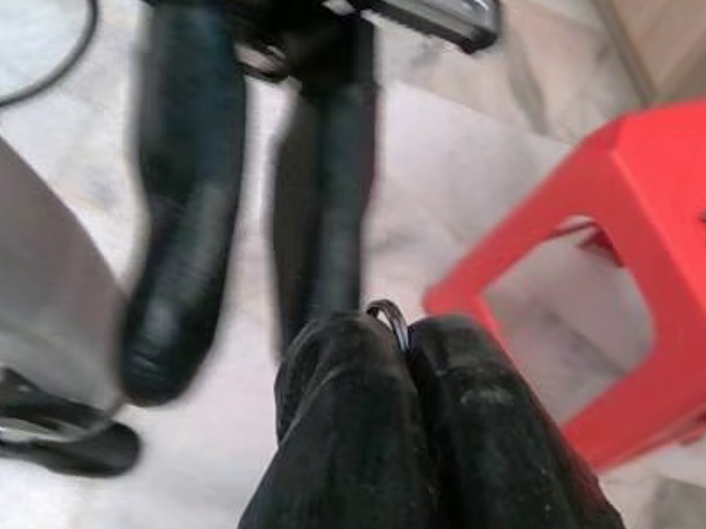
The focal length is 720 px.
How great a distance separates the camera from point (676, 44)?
1113 mm

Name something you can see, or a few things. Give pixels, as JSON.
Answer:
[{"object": "small metal key ring", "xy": [387, 314]}]

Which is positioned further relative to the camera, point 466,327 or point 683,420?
point 683,420

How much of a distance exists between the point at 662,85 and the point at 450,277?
0.539 meters

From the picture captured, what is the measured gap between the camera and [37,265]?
361 mm

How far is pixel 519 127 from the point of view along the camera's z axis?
118.8 cm

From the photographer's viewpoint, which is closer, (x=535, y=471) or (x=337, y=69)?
(x=535, y=471)

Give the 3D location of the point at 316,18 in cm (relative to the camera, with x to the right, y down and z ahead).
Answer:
(-0.8, -5.7, 16.9)

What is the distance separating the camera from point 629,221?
63.4 centimetres

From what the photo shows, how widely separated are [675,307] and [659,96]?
671 mm

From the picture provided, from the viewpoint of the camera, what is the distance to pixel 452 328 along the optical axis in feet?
0.273

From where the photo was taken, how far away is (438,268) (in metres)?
1.032

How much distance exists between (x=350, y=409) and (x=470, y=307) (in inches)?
33.42

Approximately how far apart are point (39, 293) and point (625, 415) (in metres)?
0.553

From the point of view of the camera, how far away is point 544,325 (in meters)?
1.017

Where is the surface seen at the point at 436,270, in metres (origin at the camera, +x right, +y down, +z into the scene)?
(0.122, 0.009, 1.030)

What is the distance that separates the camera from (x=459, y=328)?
84 mm

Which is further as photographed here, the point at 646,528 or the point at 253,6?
the point at 646,528
